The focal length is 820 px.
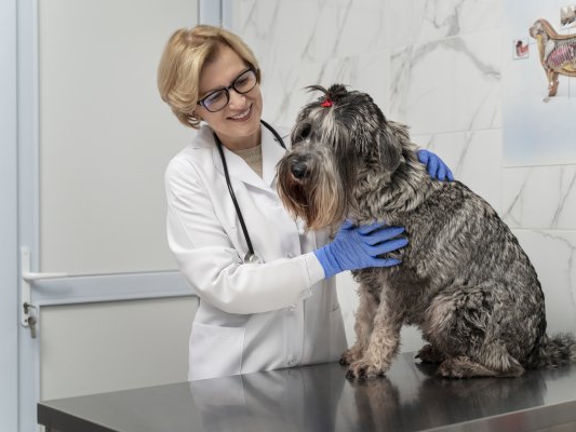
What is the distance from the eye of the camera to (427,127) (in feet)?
9.30

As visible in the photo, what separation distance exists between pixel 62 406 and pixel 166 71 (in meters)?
1.01

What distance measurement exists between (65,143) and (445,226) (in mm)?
1916

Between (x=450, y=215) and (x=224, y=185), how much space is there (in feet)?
2.31

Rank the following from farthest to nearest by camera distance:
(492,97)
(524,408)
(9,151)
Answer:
(9,151)
(492,97)
(524,408)

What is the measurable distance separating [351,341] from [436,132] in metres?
0.89

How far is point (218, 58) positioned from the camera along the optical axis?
2.34m

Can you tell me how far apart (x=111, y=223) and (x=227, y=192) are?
4.11 feet

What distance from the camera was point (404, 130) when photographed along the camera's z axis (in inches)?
78.3

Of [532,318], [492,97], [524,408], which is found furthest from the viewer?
[492,97]

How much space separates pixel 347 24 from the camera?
125 inches

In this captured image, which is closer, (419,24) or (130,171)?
(419,24)

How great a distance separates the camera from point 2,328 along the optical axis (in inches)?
126

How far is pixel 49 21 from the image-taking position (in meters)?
3.32

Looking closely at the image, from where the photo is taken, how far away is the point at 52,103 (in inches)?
131

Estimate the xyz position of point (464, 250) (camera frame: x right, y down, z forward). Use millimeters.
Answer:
(425, 82, 1966)

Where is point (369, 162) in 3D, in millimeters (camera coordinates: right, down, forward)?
(188, -124, 1889)

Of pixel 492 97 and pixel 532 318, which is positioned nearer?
pixel 532 318

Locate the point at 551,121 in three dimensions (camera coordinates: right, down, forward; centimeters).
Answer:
(78, -28, 242)

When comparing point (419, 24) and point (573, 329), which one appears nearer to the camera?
point (573, 329)

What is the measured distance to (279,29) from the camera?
11.7 feet

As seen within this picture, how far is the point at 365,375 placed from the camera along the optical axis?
2.03 meters

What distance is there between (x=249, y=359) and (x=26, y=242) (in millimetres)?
1335
